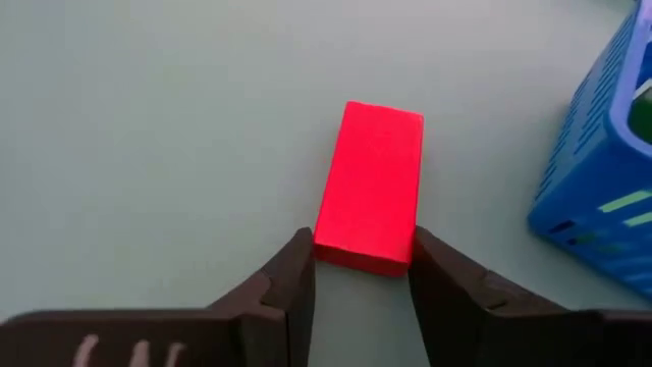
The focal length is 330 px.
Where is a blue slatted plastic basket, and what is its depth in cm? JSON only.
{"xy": [603, 162], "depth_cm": 7.9}
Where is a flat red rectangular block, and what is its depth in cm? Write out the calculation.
Location: (370, 184)
Opposite edges: (327, 179), (417, 197)
Size in the image = sqrt((417 - 327)**2 + (197 - 179)**2) = 92 px
Real size ~ 3.1 cm
Depth = focal length * real size / size in the image = 330 * 3.1 / 92 = 11.1 cm
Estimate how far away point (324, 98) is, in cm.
15.0
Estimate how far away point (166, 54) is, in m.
0.154
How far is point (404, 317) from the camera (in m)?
0.106
